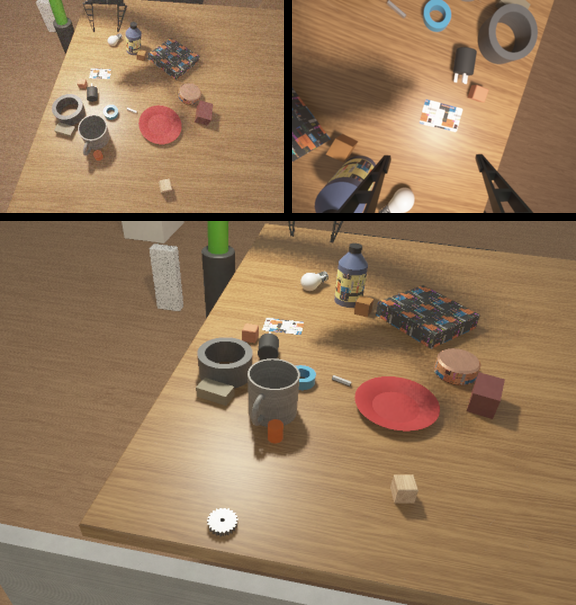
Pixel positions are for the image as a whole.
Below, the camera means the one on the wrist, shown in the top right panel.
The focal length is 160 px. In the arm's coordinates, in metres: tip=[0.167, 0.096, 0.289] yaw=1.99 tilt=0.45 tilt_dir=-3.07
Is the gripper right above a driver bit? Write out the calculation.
Driver bit: at (396, 9)
Spot straight below the gripper: (418, 119)
Offset right in the image: about -0.039 m
Offset up in the image: about 0.215 m
Image right, in the arm's axes = (cos(yaw), sin(yaw)) = (cos(1.99), sin(1.99)) = (-0.407, 0.913)
Image up, in the arm's axes = (-sin(yaw), cos(yaw)) = (-0.913, -0.407)
Move = offset right * image right + offset up * image up = -0.039 * (-0.407, 0.913) + 0.215 * (-0.913, -0.407) = (-0.180, -0.123) m
Goal = tip + move = (0.167, 0.096) + (-0.180, -0.123) = (-0.013, -0.027) m
Length of the move = sqrt((-0.180)^2 + (-0.123)^2) = 0.218 m
Lined up (within 0.02 m)? 0.218 >= 0.02, so no
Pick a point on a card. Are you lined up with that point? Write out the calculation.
Card: at (440, 115)
Spot straight below the gripper: (418, 119)
Offset right in the image: about 0.049 m
Offset up in the image: about 0.007 m
Image right, in the arm's axes = (cos(yaw), sin(yaw)) = (cos(1.99), sin(1.99)) = (-0.407, 0.913)
Image up, in the arm's axes = (-sin(yaw), cos(yaw)) = (-0.913, -0.407)
Move = offset right * image right + offset up * image up = 0.049 * (-0.407, 0.913) + 0.007 * (-0.913, -0.407) = (-0.026, 0.042) m
Goal = tip + move = (0.167, 0.096) + (-0.026, 0.042) = (0.141, 0.138) m
Length of the move = sqrt((-0.026)^2 + 0.042^2) = 0.049 m
Lined up (within 0.02 m)? 0.049 >= 0.02, so no
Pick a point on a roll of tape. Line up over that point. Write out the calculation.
Roll of tape: at (440, 8)
Spot straight below the gripper: (418, 119)
Offset right in the image: about 0.047 m
Offset up in the image: about 0.222 m
Image right, in the arm's axes = (cos(yaw), sin(yaw)) = (cos(1.99), sin(1.99)) = (-0.407, 0.913)
Image up, in the arm's axes = (-sin(yaw), cos(yaw)) = (-0.913, -0.407)
Move = offset right * image right + offset up * image up = 0.047 * (-0.407, 0.913) + 0.222 * (-0.913, -0.407) = (-0.222, -0.047) m
Goal = tip + move = (0.167, 0.096) + (-0.222, -0.047) = (-0.055, 0.049) m
Length of the move = sqrt((-0.222)^2 + (-0.047)^2) = 0.227 m
Lined up before the move (within 0.02 m)? 0.227 >= 0.02, so no
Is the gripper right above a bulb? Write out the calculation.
Bulb: at (400, 202)
Spot straight below the gripper: (418, 119)
Offset right in the image: about -0.041 m
Offset up in the image: about -0.151 m
Image right, in the arm's axes = (cos(yaw), sin(yaw)) = (cos(1.99), sin(1.99)) = (-0.407, 0.913)
Image up, in the arm's axes = (-sin(yaw), cos(yaw)) = (-0.913, -0.407)
Move = offset right * image right + offset up * image up = -0.041 * (-0.407, 0.913) + (-0.151) * (-0.913, -0.407) = (0.155, 0.024) m
Goal = tip + move = (0.167, 0.096) + (0.155, 0.024) = (0.322, 0.120) m
Length of the move = sqrt(0.155^2 + 0.024^2) = 0.157 m
Lined up (within 0.02 m)? 0.157 >= 0.02, so no
